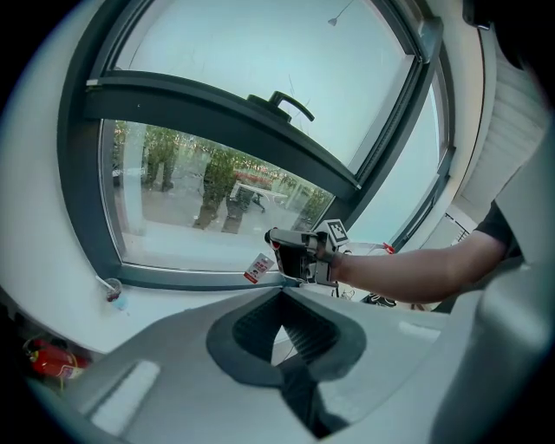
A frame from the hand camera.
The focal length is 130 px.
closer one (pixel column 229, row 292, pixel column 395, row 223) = Pixel column 229, row 292.
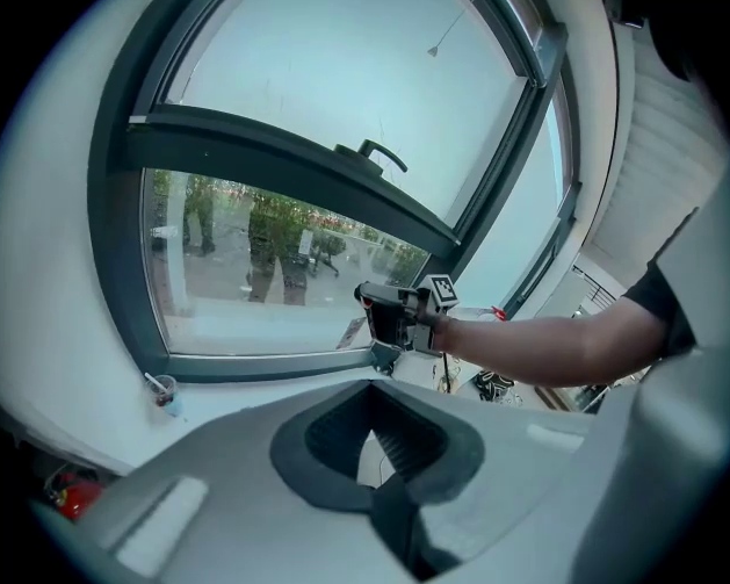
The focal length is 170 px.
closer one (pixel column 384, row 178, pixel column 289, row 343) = Pixel column 384, row 178.
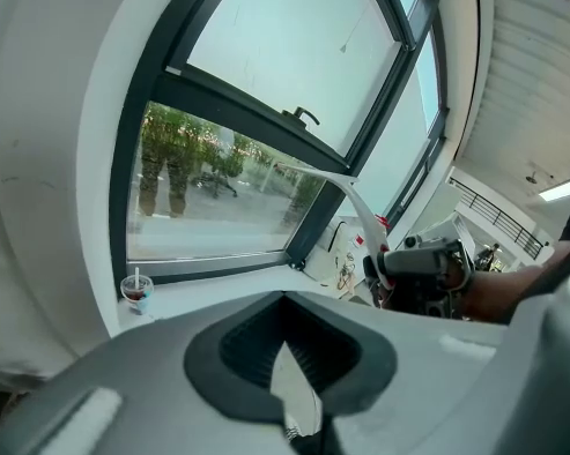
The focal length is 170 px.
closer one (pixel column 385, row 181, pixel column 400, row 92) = Pixel column 400, row 92.
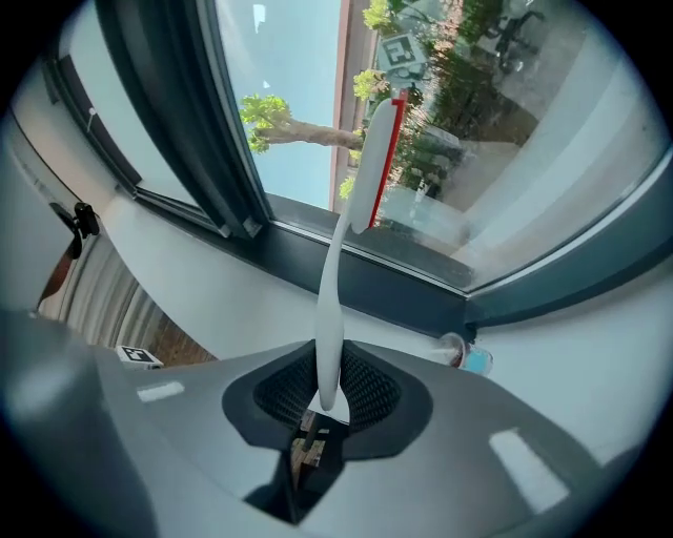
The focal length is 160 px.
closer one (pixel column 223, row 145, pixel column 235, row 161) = Pixel column 223, row 145.
